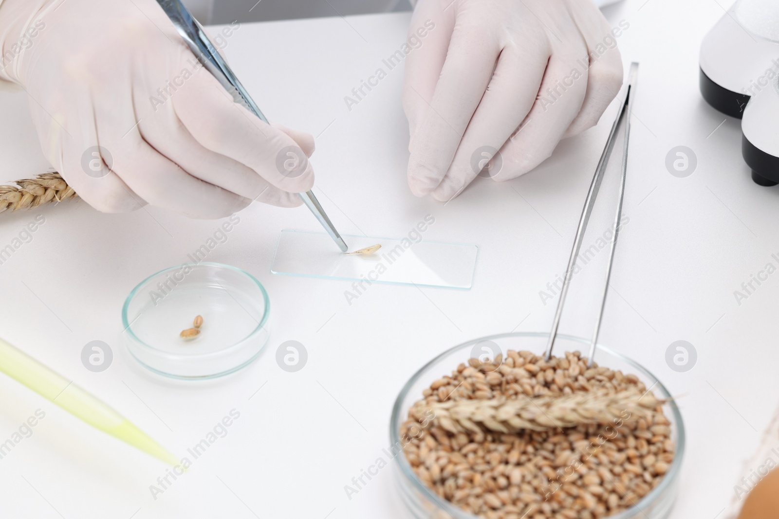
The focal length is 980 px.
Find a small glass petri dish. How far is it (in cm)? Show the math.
Position in the image: (177, 313)
Opposite edges: (124, 328), (268, 313)
Size in the image = √((268 - 124)² + (328 - 313)²) = 145 px
True size ≈ 5.3 cm
Distance from the camera = focal length · true size / size in the image = 980 · 5.3 / 145 = 35.8 cm
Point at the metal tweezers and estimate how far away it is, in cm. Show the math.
Position in the image: (588, 211)
Opposite edges: (548, 359), (635, 64)
Size in the image = √((635 - 548)² + (359 - 64)²) = 308 px
True size ≈ 12.4 cm
Distance from the camera = focal length · true size / size in the image = 980 · 12.4 / 308 = 39.5 cm
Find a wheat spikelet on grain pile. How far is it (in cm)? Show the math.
Position in the image: (539, 412)
Opposite edges: (417, 416), (660, 402)
Size in the image = √((660 - 417)² + (416 - 402)²) = 243 px
True size ≈ 7.2 cm
Distance from the camera = focal length · true size / size in the image = 980 · 7.2 / 243 = 29.0 cm
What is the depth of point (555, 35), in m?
0.415
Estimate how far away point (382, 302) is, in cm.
37.0
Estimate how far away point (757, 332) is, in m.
0.349
